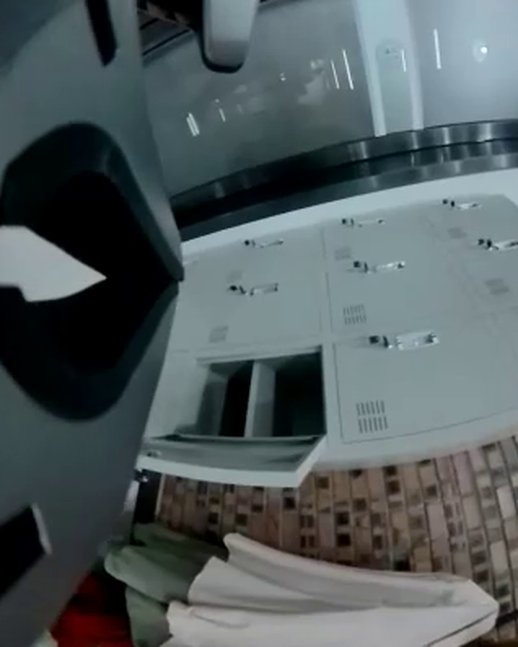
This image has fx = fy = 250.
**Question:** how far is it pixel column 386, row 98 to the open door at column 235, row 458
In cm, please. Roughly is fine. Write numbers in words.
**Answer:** One hundred thirty-three centimetres.

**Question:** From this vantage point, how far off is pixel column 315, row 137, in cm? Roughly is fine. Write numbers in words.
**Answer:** Eighty-nine centimetres.

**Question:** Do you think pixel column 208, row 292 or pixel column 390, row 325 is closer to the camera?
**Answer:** Pixel column 390, row 325.

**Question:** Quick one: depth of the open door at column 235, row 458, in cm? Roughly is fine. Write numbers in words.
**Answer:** Forty-two centimetres.

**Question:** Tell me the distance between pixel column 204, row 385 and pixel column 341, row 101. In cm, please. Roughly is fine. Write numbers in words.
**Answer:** One hundred twenty-five centimetres.

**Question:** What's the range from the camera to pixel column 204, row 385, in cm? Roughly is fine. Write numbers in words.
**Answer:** Eighty-five centimetres.

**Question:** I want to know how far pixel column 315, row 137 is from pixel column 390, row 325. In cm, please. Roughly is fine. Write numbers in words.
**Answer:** Ninety centimetres.

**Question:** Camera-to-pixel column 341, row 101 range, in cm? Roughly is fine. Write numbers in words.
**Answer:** Seventy-four centimetres.

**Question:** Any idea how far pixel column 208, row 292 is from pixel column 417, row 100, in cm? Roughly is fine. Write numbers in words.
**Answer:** One hundred twenty-six centimetres.

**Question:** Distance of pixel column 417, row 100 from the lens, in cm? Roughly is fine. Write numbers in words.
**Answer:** Sixty-four centimetres.

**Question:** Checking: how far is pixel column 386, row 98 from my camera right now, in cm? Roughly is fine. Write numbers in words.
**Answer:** Sixty-eight centimetres.

